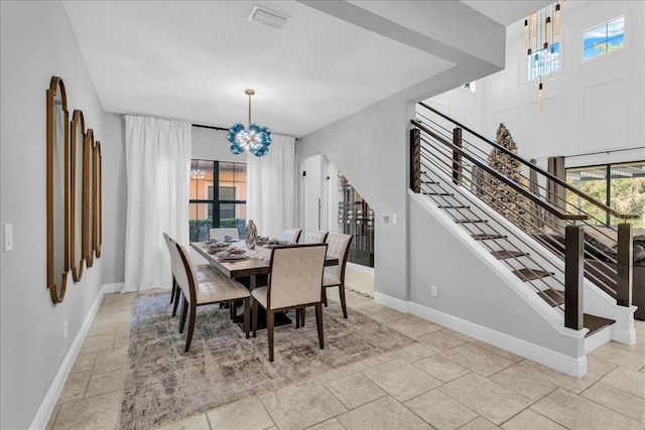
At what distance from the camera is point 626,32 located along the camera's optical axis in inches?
211

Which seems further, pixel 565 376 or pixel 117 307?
pixel 117 307

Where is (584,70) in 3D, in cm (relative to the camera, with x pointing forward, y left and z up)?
(585, -479, 264)

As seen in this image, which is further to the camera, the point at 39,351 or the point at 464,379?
the point at 464,379

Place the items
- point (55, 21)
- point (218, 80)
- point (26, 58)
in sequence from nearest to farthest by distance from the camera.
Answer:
point (26, 58), point (55, 21), point (218, 80)

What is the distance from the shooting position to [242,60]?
3.00 meters

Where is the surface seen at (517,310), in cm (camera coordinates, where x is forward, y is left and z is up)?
(265, -162, -79)

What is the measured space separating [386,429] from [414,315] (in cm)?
197

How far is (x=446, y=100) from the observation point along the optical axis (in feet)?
22.1

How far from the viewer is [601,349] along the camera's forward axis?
2727 millimetres

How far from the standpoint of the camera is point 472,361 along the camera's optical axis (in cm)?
253

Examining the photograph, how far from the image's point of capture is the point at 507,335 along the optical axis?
2719 mm

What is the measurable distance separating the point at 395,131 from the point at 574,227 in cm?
212

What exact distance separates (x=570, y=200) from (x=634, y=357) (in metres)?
5.24

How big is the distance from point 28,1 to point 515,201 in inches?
152

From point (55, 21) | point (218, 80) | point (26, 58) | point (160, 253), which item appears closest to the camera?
point (26, 58)

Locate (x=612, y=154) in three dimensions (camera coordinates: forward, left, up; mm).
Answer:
(5535, -5021, 1048)

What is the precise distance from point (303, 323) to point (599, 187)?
6277mm

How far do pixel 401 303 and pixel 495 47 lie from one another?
2.72 metres

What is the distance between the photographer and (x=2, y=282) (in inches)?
51.8

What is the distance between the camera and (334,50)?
2.83 metres

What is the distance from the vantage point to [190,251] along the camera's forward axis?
5469mm

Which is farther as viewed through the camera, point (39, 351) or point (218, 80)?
point (218, 80)
